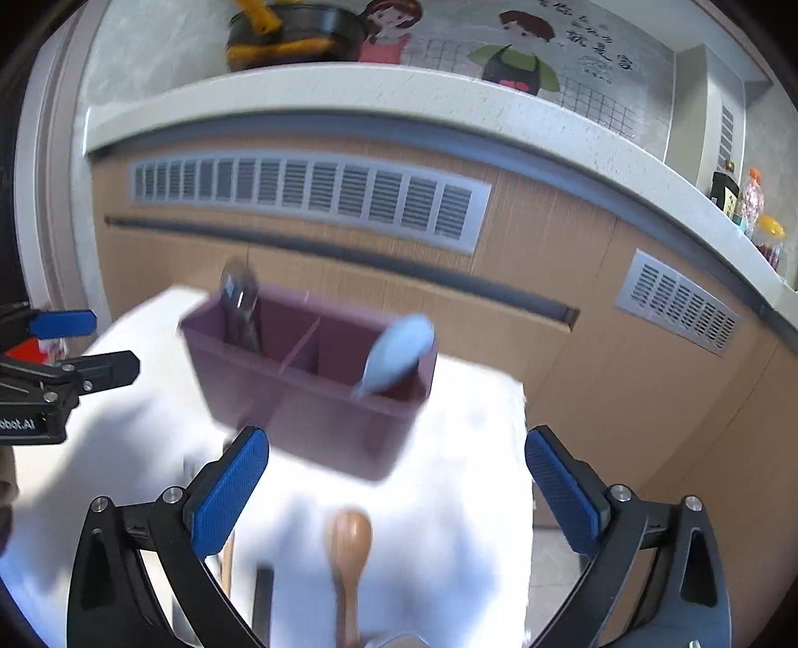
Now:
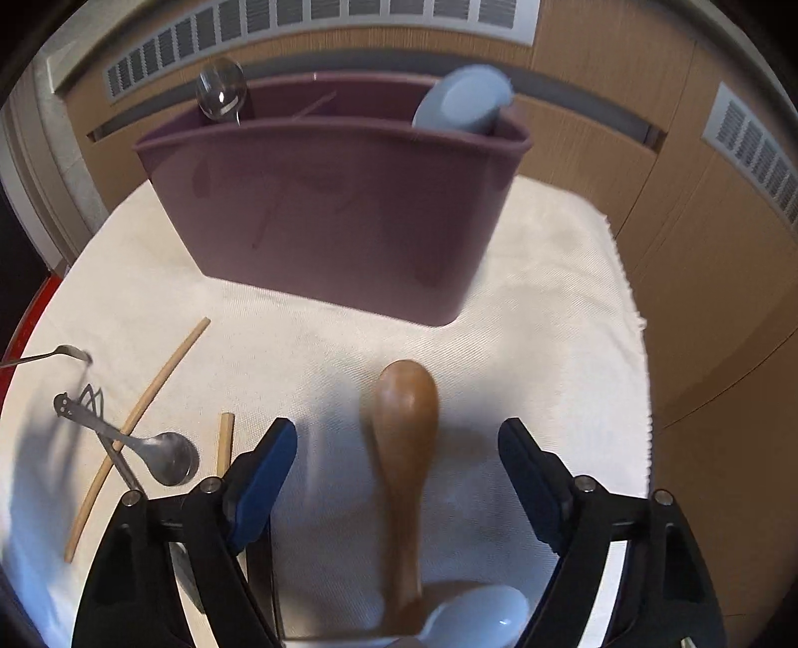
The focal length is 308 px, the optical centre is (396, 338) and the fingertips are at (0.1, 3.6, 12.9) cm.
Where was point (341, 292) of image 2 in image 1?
[313, 454]
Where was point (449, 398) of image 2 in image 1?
[380, 530]
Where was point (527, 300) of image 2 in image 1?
[440, 468]
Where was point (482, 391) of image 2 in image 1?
[402, 528]
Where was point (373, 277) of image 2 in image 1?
[335, 452]
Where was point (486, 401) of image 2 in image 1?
[405, 535]
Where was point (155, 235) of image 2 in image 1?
[170, 367]
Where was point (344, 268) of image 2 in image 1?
[317, 444]
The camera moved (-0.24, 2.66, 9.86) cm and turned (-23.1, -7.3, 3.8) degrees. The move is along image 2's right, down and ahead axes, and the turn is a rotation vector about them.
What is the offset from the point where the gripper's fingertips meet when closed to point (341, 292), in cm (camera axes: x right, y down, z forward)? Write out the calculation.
In image 1: (313, 454)
Lens distortion: too large to triangulate
Depth by eye ≈ 15.4 cm
Right of the camera = (x − centre x) × depth / focal length = (341 − 396) × 15.4 / 308 = -2.8 cm
Down from the camera = (y − centre y) × depth / focal length = (292 − 338) × 15.4 / 308 = -2.3 cm
Offset = (right, down, depth) − fingertips = (-2.8, -2.3, 15.4) − (0.1, 3.6, 12.9) = (-2.9, -5.9, 2.5) cm
Would the fingertips close on that exact spot? no
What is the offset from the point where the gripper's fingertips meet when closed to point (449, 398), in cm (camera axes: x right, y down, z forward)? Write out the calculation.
In image 1: (380, 530)
Lens distortion: too large to triangulate
Depth by eye ≈ 13.9 cm
Right of the camera = (x − centre x) × depth / focal length = (449 − 396) × 13.9 / 308 = 2.4 cm
Down from the camera = (y − centre y) × depth / focal length = (398 − 338) × 13.9 / 308 = 2.7 cm
Offset = (right, down, depth) − fingertips = (2.4, 2.7, 13.9) − (0.1, 3.6, 12.9) = (2.3, -0.9, 1.0) cm
Would the fingertips close on that exact spot? maybe
